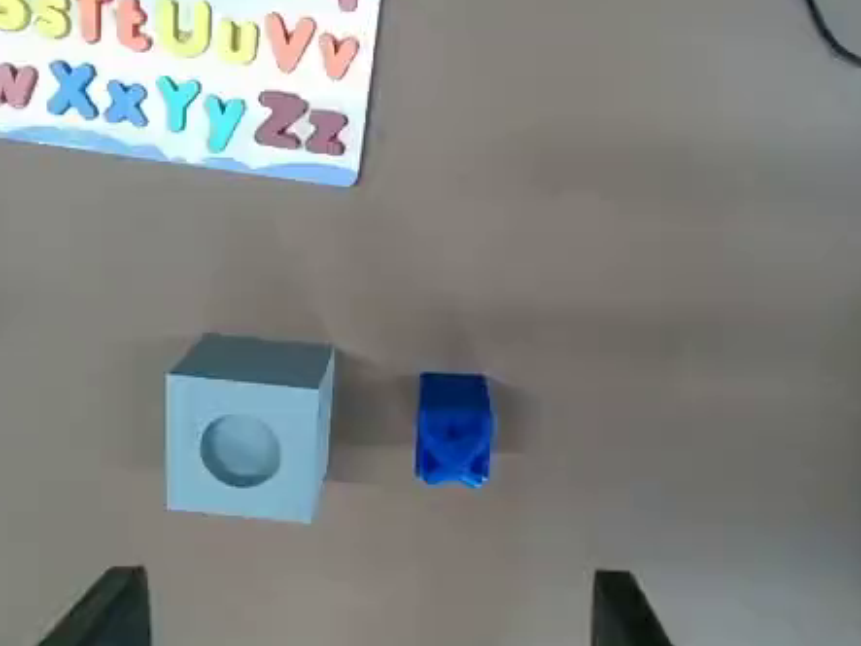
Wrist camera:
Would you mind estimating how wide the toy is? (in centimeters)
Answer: About 4.9 cm across.
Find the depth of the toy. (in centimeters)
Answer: Its depth is about 45.5 cm.
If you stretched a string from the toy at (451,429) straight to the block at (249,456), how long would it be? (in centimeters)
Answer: Somewhere around 12.7 cm.
